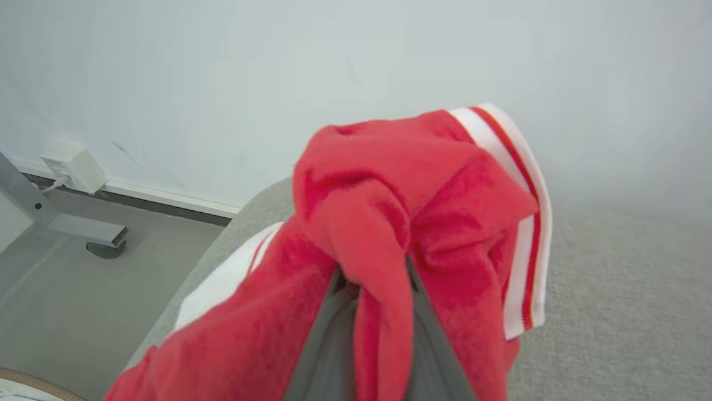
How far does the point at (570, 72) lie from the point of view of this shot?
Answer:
27.3 cm
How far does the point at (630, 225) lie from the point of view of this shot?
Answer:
19.9 cm
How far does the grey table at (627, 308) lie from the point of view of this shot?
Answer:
15.3 cm
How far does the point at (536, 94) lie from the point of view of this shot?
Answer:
29.8 cm
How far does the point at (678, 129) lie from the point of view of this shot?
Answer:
27.1 cm
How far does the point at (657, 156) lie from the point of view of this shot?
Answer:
29.5 cm
